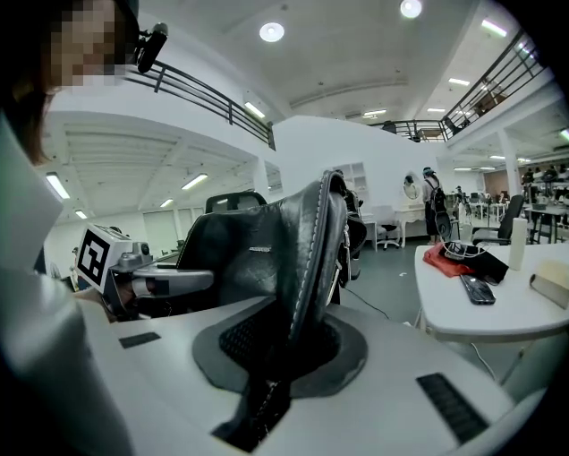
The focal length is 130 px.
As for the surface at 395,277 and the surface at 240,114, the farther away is the surface at 240,114.
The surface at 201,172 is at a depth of 3.20 m.
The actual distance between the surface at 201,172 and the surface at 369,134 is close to 4.31 m.
